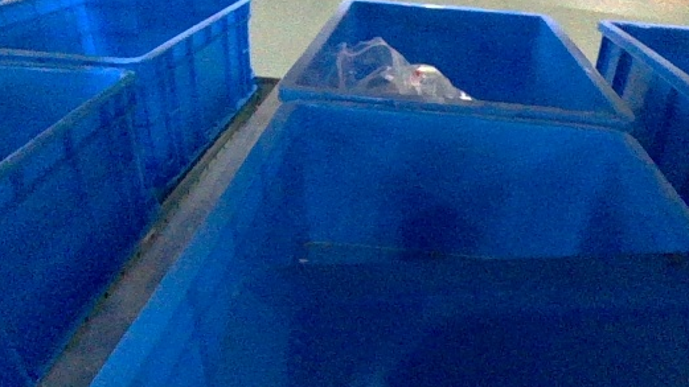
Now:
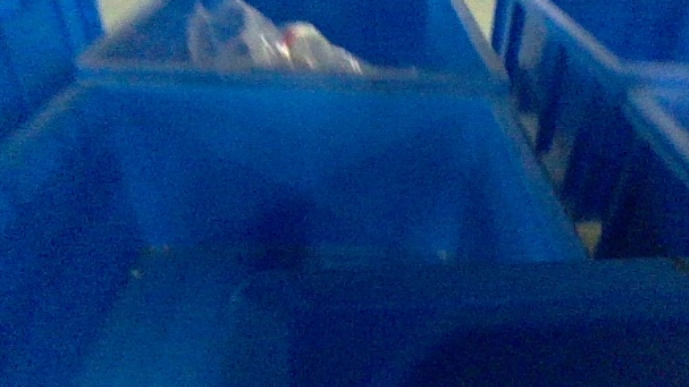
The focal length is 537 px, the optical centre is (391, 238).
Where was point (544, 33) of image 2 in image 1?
[650, 79]
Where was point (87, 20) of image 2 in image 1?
[241, 51]
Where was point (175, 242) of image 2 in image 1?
[333, 239]
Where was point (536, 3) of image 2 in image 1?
[643, 52]
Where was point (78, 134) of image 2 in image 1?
[289, 142]
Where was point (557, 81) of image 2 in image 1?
[665, 122]
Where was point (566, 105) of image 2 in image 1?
[674, 144]
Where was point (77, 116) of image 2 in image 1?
[289, 129]
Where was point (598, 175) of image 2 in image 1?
out of view
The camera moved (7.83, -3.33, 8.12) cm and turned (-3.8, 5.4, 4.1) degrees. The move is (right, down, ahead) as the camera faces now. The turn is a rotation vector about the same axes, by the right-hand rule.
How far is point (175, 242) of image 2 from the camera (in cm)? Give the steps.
In image 1: (333, 239)
Lens distortion: small
With the camera's turn undone = (333, 239) rotated by (3.8, -5.4, -4.1) degrees = (280, 209)
Disparity in x = 280 - 175 = 105 px
Pixels from centre = 280 - 391 = -111 px
Depth = (focal length * move right - pixels from centre * move ahead) / disparity = (537 * 7.83 - (-111) * 8.12) / 105 = (4204.71 - (-901.32)) / 105 = 5106.03 / 105 = 48.6 cm
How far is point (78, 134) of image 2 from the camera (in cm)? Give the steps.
In image 1: (289, 142)
Lens distortion: small
With the camera's turn undone = (289, 142) rotated by (3.8, -5.4, -4.1) degrees = (225, 112)
Disparity in x = 225 - 78 = 147 px
Pixels from centre = 225 - 391 = -166 px
Depth = (focal length * move right - pixels from centre * move ahead) / disparity = (537 * 7.83 - (-166) * 8.12) / 147 = (4204.71 - (-1347.92)) / 147 = 5552.63 / 147 = 37.8 cm
